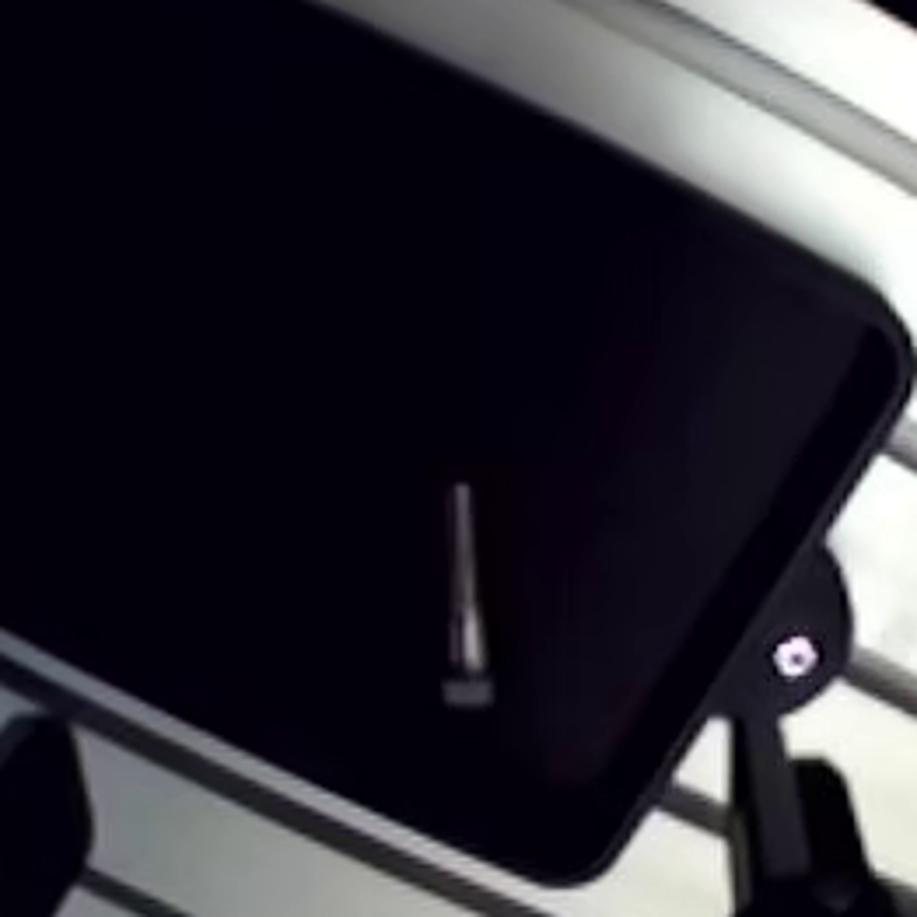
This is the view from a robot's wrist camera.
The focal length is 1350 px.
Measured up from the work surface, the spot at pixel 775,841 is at 15.2 cm.
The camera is 26.5 cm above the work surface.
